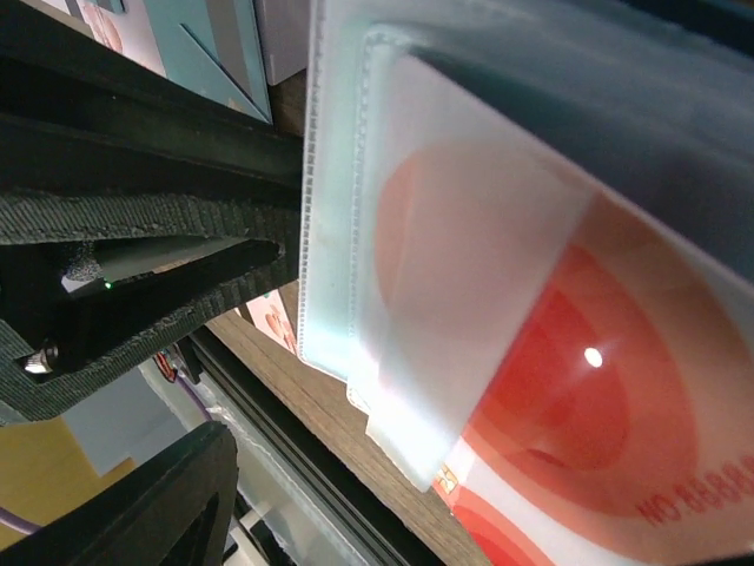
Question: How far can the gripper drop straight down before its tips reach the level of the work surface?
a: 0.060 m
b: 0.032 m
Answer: b

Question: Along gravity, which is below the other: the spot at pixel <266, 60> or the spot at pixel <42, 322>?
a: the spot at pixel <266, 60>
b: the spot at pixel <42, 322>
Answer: a

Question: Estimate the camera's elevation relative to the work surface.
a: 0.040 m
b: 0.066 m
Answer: b

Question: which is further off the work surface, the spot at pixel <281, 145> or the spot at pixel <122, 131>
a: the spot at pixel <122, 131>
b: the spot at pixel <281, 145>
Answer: a

